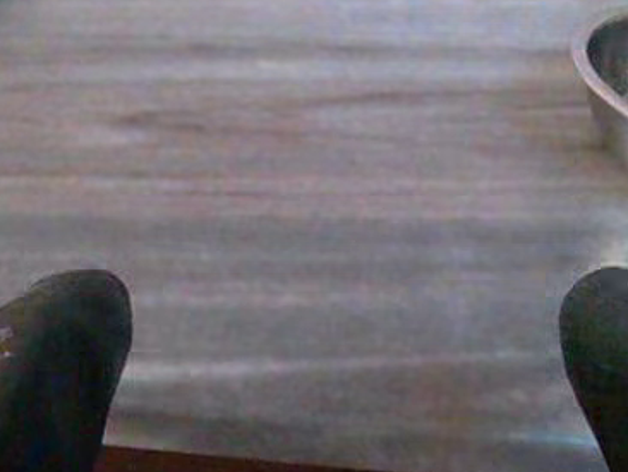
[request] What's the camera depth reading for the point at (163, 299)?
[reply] 0.164 m
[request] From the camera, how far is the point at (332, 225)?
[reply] 0.189 m
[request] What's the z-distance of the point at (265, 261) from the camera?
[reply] 0.176 m
